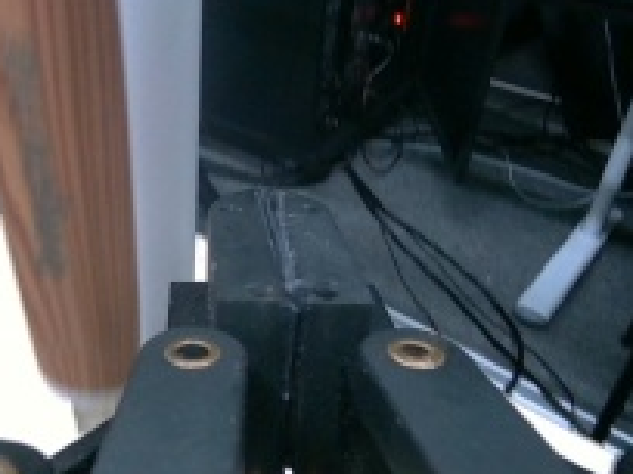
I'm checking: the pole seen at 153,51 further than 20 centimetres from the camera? no
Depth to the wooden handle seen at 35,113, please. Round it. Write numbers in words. twelve centimetres
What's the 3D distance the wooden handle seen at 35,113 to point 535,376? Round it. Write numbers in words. one hundred thirty-nine centimetres
